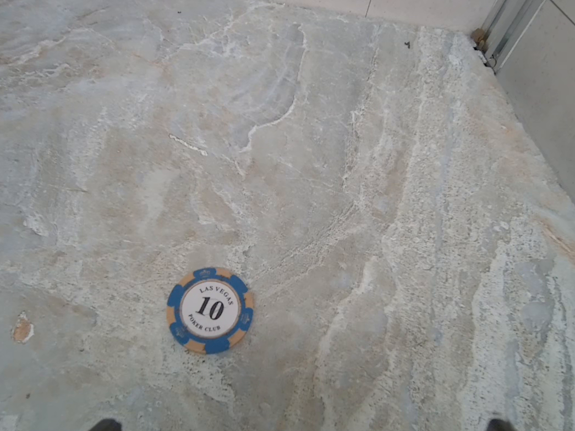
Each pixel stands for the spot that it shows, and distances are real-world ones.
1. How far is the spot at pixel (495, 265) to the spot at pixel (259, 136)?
6.7 inches
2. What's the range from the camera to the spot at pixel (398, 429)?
6.4 inches
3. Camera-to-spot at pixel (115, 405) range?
5.8 inches
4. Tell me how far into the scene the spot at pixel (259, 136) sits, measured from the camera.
10.1 inches
